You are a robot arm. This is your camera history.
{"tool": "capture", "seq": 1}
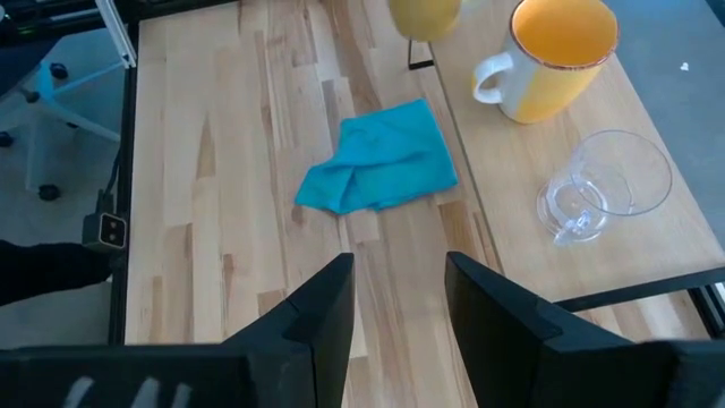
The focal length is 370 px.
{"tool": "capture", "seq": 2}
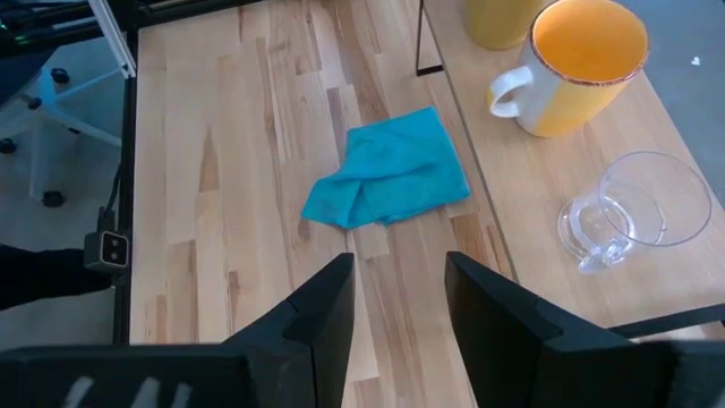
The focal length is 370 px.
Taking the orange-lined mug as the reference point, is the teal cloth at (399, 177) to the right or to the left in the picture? Left
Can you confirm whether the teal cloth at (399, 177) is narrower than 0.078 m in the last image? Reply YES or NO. NO
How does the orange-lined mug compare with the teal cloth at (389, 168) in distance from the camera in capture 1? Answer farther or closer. Closer
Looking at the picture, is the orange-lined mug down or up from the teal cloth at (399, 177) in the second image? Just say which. Up
